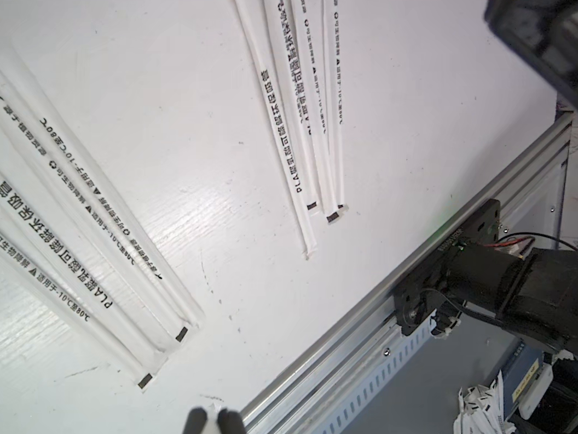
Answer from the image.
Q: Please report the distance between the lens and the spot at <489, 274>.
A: About 0.438 m.
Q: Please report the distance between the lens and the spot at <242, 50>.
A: About 0.235 m.
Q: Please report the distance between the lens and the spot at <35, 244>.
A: About 0.177 m.
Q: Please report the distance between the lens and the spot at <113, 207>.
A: About 0.202 m.
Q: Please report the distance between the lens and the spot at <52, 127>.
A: About 0.171 m.
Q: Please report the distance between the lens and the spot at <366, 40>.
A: About 0.306 m.
